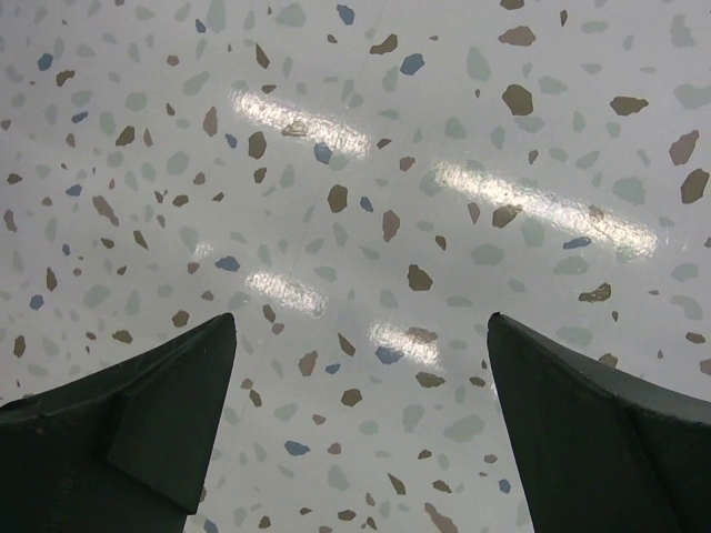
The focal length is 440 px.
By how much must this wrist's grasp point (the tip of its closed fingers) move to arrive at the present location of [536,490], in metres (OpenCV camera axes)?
(0.045, 0.037, -0.040)

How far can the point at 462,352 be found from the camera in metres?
0.29

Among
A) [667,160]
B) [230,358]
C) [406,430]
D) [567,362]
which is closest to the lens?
[567,362]

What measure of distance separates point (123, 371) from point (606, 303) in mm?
265

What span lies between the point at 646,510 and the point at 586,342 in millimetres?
224

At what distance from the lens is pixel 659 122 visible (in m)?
0.25

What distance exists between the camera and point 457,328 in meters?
0.29

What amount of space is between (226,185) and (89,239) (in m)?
0.13

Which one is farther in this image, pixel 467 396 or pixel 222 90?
pixel 222 90

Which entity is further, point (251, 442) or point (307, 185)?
point (251, 442)

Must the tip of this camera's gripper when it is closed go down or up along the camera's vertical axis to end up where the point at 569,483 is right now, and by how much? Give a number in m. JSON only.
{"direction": "down", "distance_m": 0.026}

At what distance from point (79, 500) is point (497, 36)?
0.978 ft

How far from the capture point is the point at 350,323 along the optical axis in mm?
306

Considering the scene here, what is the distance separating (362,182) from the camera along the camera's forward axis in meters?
0.29

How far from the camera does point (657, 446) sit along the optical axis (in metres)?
0.06

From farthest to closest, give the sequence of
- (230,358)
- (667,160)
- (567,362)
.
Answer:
(667,160), (230,358), (567,362)

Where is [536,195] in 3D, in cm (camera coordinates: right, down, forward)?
(10.7, -4.8, 27.1)

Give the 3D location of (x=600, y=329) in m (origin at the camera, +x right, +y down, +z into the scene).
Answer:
(0.146, 0.035, 0.269)

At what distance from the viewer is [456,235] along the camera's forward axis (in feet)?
0.93

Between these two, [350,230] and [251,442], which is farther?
[251,442]

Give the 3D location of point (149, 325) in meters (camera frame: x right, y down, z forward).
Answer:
(-0.170, 0.042, 0.344)

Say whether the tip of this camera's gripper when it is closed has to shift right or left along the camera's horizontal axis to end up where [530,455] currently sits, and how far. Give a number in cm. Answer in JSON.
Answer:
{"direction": "right", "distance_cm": 4.4}

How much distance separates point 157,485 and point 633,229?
10.81 inches

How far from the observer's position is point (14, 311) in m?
0.37

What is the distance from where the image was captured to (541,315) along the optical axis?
0.906 feet

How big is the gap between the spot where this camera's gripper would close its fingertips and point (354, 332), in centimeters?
15.8

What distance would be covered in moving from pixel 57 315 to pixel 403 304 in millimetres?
294
